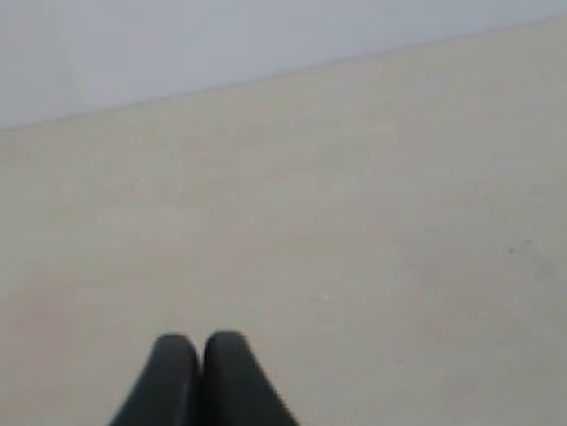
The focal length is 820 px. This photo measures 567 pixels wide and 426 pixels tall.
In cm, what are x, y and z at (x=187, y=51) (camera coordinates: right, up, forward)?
(-8.2, 13.8, 69.4)

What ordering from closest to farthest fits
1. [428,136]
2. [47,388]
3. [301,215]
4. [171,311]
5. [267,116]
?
[47,388] → [171,311] → [301,215] → [428,136] → [267,116]

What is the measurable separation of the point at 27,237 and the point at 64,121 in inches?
7.32

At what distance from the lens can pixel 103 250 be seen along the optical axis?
0.52 m

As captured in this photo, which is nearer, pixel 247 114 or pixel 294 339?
pixel 294 339

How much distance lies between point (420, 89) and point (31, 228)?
1.037 feet

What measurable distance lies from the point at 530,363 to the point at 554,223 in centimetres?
11.4

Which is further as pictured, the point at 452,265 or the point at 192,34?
the point at 192,34

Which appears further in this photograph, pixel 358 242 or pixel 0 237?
pixel 0 237

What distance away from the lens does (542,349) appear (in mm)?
400

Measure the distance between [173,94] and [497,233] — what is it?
339mm

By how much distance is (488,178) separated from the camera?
1.745 feet

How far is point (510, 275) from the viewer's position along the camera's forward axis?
448 mm

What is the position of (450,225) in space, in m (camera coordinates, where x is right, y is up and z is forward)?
(0.096, -0.007, 0.494)

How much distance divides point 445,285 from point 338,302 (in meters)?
0.06

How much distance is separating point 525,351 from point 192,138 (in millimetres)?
326

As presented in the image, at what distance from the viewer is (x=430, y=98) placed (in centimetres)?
64.0

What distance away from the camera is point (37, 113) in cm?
70.4

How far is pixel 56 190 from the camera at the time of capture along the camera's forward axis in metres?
0.60

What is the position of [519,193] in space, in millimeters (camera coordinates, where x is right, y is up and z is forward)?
(140, 12, 513)

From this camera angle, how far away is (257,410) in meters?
0.09

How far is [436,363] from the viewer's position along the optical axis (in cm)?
40.1

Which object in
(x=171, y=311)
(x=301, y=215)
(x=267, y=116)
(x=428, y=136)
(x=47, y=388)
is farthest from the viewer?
(x=267, y=116)
